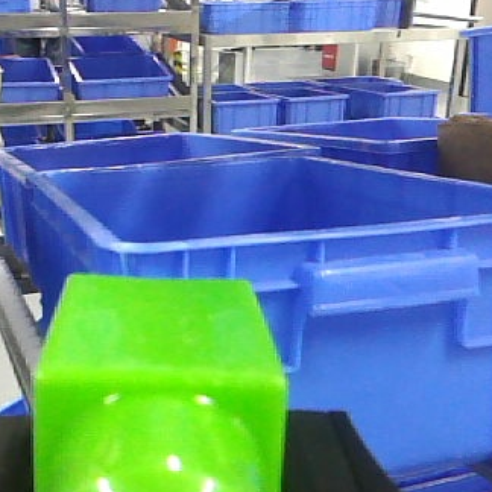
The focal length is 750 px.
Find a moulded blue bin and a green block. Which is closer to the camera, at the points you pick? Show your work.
Moulded blue bin: pixel (386, 268), depth ≈ 40.1 cm
Green block: pixel (158, 375), depth ≈ 8.8 cm
Comparison: 8.8 < 40.1
Answer: green block
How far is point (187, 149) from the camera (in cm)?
116.4
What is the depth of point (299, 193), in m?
0.822
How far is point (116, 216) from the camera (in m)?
0.774
